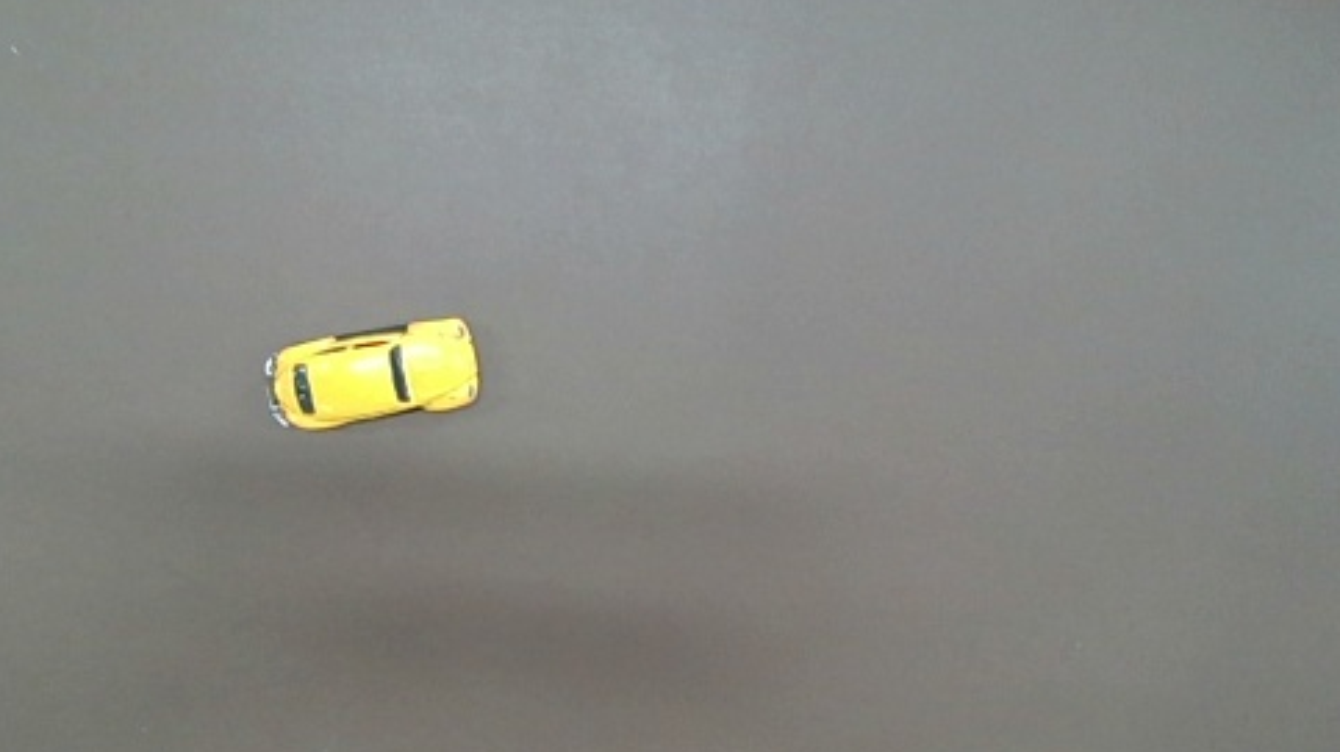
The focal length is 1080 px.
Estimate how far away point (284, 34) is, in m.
0.543
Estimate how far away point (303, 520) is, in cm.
58.2
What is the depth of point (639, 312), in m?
0.568
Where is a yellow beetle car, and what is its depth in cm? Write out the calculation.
Pixel: (373, 370)
Edge pixels: (271, 391), (479, 359)
Span in the image = √((479 - 271)² + (391 - 359)²) = 210 px
Real span ≈ 10.7 cm
Distance = focal length × real span / span in the image = 1080 × 10.7 / 210 = 55.0 cm
